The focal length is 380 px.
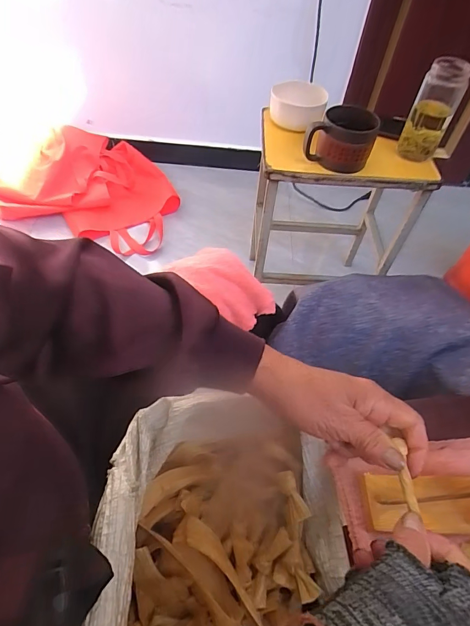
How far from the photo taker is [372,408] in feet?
0.961

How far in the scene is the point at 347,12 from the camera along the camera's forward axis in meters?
1.069

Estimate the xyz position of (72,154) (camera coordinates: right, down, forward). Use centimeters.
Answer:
(-56.9, -55.4, 132.8)

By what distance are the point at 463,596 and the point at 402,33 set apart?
1.448 m

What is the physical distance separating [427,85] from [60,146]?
46.07 inches

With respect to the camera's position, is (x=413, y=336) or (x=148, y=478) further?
(x=413, y=336)

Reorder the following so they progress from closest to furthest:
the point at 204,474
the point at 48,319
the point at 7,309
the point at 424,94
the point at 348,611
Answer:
the point at 348,611, the point at 7,309, the point at 48,319, the point at 204,474, the point at 424,94

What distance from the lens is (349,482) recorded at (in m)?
0.364

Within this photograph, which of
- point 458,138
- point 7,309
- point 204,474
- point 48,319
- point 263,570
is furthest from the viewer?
point 458,138

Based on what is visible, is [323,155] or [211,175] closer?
[323,155]

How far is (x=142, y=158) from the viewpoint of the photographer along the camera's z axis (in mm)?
1364

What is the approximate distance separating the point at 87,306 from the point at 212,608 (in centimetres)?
30.5

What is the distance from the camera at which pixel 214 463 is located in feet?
1.422

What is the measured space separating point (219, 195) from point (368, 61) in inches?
25.73

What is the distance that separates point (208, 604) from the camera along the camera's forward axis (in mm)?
358

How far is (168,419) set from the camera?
15.55 inches

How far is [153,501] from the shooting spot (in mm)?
426

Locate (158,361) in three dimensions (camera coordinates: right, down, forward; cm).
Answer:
(-6.4, 4.1, 31.6)

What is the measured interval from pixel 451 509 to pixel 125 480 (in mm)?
297

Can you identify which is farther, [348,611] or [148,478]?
[148,478]

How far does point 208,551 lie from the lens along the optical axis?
382 mm

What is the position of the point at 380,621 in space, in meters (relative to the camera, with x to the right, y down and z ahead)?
(0.078, 0.166, 0.204)

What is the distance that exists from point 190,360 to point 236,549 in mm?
222
